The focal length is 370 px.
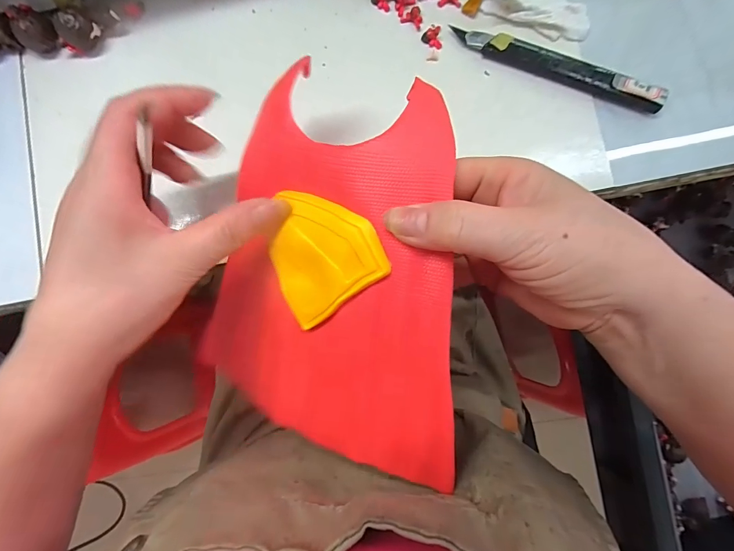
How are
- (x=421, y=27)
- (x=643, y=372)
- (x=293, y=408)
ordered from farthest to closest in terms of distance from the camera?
(x=421, y=27) → (x=293, y=408) → (x=643, y=372)

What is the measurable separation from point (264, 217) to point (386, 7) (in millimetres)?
189

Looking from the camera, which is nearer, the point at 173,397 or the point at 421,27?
the point at 421,27

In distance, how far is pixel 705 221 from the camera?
514 millimetres

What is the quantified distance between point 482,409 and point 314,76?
30.7 cm

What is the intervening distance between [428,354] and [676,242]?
1.730ft

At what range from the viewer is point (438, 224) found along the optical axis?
156mm

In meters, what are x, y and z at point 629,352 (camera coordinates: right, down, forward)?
(0.127, 0.037, 0.180)

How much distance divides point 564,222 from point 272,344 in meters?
0.18

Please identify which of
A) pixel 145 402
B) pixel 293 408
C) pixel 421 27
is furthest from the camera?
pixel 145 402

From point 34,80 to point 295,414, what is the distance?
0.31m

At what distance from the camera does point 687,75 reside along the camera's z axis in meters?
0.25

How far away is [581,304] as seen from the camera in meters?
0.16

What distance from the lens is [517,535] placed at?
0.513ft

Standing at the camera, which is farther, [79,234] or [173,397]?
[173,397]

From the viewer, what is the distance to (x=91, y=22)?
0.854 feet

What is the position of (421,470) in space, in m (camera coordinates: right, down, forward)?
(0.030, 0.108, 0.206)

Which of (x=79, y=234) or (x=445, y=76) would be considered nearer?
(x=79, y=234)

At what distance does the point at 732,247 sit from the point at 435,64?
1.737ft

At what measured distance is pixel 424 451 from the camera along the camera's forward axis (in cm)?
20.1

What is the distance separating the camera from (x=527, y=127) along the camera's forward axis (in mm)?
254

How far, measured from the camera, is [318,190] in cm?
18.6

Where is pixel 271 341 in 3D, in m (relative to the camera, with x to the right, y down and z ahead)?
(-0.061, 0.042, 0.236)
